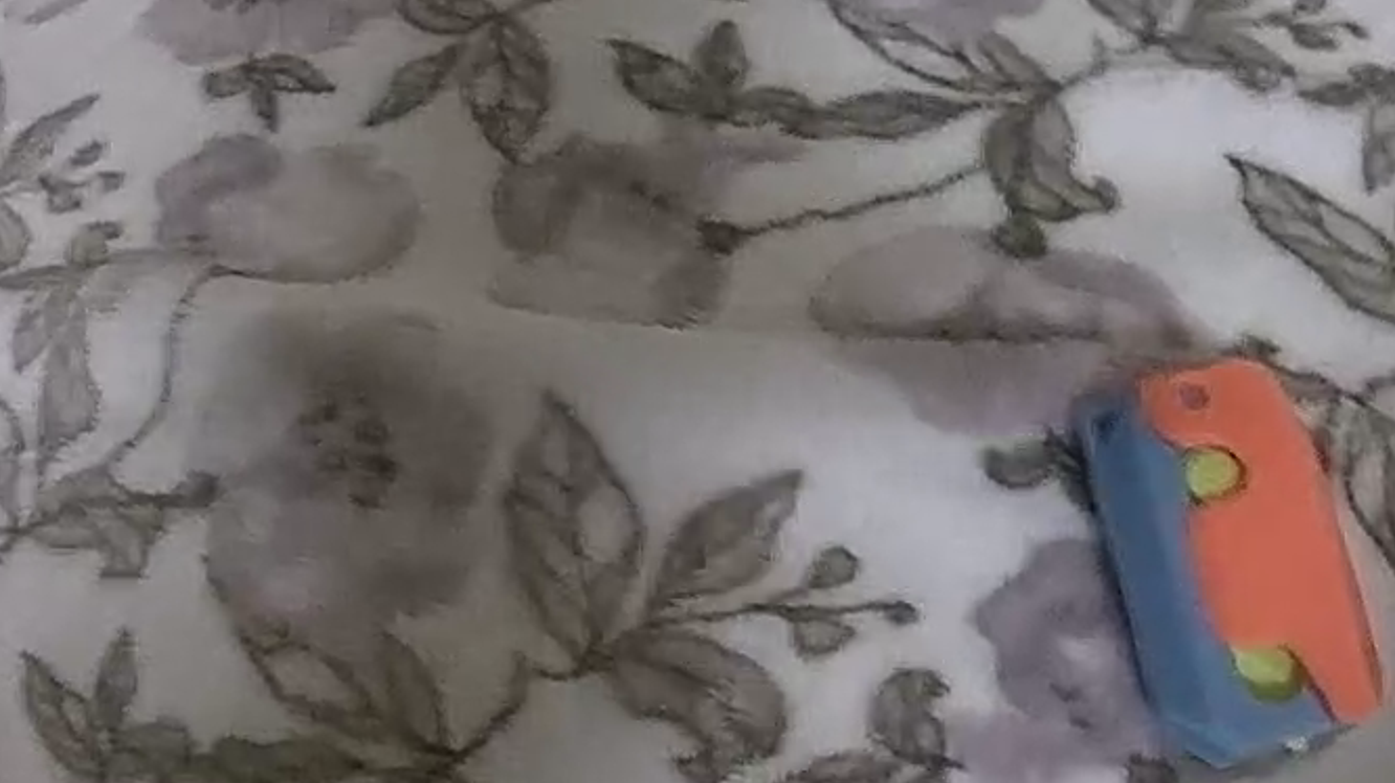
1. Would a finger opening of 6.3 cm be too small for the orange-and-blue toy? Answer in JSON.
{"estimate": false}
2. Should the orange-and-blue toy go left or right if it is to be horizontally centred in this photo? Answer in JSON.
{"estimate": "left"}
